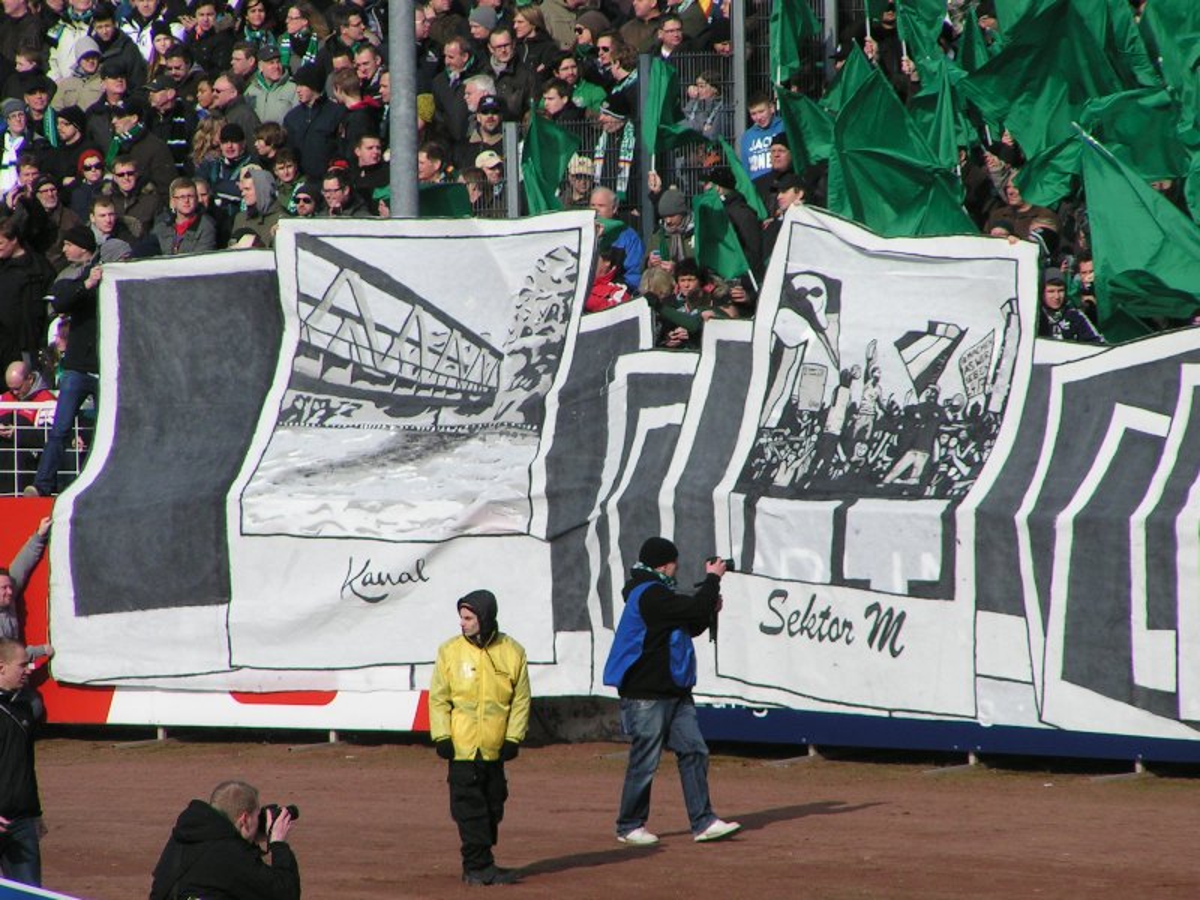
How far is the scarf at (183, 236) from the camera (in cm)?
9130.0
